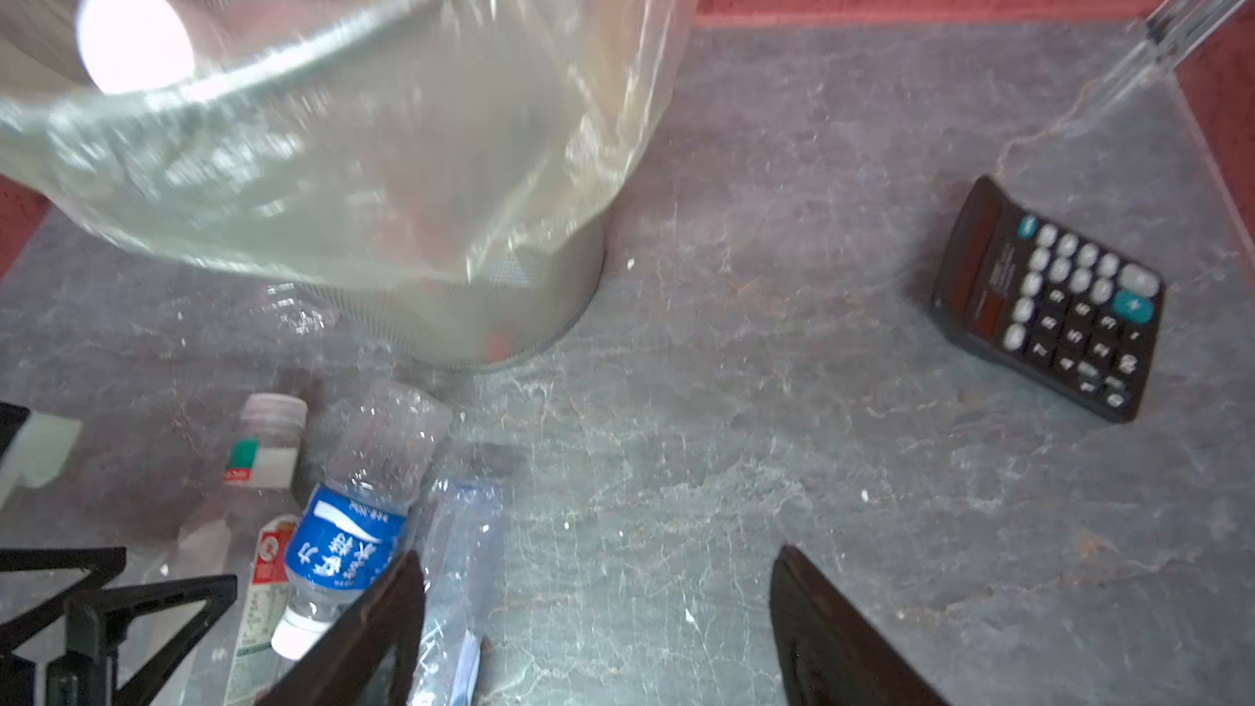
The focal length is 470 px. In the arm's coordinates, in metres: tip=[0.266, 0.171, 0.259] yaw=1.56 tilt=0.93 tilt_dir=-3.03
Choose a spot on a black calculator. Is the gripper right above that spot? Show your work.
Black calculator: at (1041, 299)
Spot straight below the gripper: (650, 570)
Offset right in the image ≈ 0.282 m
Offset up in the image ≈ 0.161 m
Image right, in the arm's axes = (cos(yaw), sin(yaw)) = (cos(1.56), sin(1.56)) = (0.011, 1.000)
Image up, in the arm's axes = (-sin(yaw), cos(yaw)) = (-1.000, 0.011)
Move = offset right × image right + offset up × image up = 0.282 × (0.011, 1.000) + 0.161 × (-1.000, 0.011) = (-0.158, 0.284) m
New position = tip + move = (0.266, 0.171) + (-0.158, 0.284) = (0.108, 0.455) m
Distance to move = √((-0.158)² + 0.284²) = 0.325 m
Lined up (within 0.02 m)? 0.325 ≥ 0.02, so no
